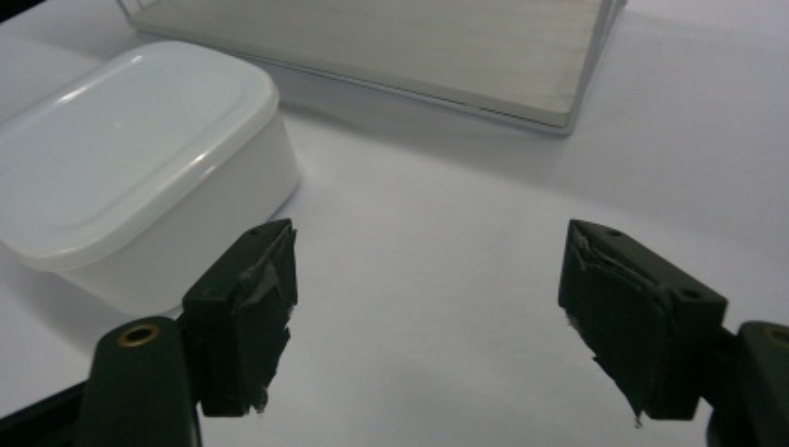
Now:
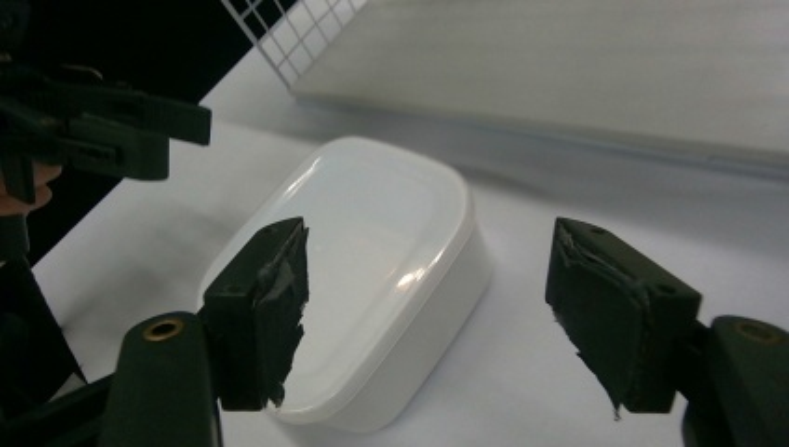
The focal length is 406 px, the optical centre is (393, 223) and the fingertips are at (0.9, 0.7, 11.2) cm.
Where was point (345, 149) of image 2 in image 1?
[165, 49]
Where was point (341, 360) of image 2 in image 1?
[113, 211]
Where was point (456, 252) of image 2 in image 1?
[255, 131]
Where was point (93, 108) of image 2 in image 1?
out of view
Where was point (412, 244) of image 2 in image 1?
[208, 123]
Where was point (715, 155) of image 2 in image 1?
[485, 105]
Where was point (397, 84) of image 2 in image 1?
[242, 27]
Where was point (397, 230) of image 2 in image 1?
[199, 112]
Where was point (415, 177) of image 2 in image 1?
[227, 73]
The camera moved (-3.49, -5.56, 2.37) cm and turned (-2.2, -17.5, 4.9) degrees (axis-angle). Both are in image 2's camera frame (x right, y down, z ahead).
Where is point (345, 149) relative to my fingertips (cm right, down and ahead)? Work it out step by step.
Match in image 1: (165, 49)
Lens distortion: small
Without the rotation = (165, 49) rotated by (2.2, 17.5, -4.9) degrees = (293, 65)
Shift in y = 65 − 149 = -84 px
Pixels from centre = 65 − 223 = -158 px
Depth = (focal length × move down − pixels from centre × move ahead) / shift = (406 × (-5.56) − (-158) × 2.37) / (-84) = (-2257.36 − (-374.46)) / (-84) = -1882.9 / (-84) = 22.4 cm
Right of the camera = (x − centre x) × depth / focal length = (345 − 393) × 22.4 / 406 = -2.6 cm
Down from the camera = (y − centre y) × depth / focal length = (149 − 223) × 22.4 / 406 = -4.1 cm
Offset = (right, down, depth) − fingertips = (-2.6, -4.1, 22.4) − (0.9, 0.7, 11.2) = (-3.5, -4.8, 11.2) cm
Between the fingers? no
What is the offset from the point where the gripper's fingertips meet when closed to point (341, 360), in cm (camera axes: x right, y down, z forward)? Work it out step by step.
Match in image 1: (113, 211)
Lens distortion: small
Without the rotation = (113, 211) rotated by (2.2, 17.5, -4.9) degrees = (267, 214)
Shift in y = 214 − 360 = -146 px
Pixels from centre = 214 − 223 = -9 px
Depth = (focal length × move down − pixels from centre × move ahead) / shift = (406 × (-5.56) − (-9) × 2.37) / (-146) = (-2257.36 − (-21.33)) / (-146) = -2236.03 / (-146) = 15.3 cm
Right of the camera = (x − centre x) × depth / focal length = (341 − 393) × 15.3 / 406 = -2.0 cm
Down from the camera = (y − centre y) × depth / focal length = (360 − 223) × 15.3 / 406 = 5.2 cm
Offset = (right, down, depth) − fingertips = (-2.0, 5.2, 15.3) − (0.9, 0.7, 11.2) = (-2.9, 4.5, 4.1) cm
Between the fingers? no
